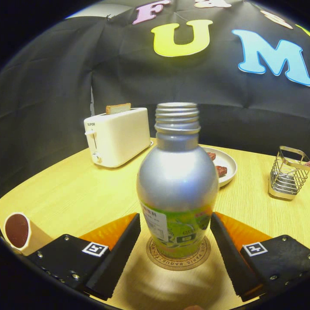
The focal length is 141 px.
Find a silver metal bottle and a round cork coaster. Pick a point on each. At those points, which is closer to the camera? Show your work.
Silver metal bottle: pixel (177, 180), depth ~ 8.2 cm
Round cork coaster: pixel (161, 259), depth ~ 13.5 cm
Compare the depths: 8.2 < 13.5
Closer to the camera: silver metal bottle
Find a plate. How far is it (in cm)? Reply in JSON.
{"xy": [228, 163], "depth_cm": 35.0}
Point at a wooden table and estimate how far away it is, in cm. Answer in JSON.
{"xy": [78, 189], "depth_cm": 30.2}
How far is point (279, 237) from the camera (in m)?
0.07
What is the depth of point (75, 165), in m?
0.44
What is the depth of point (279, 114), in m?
0.38
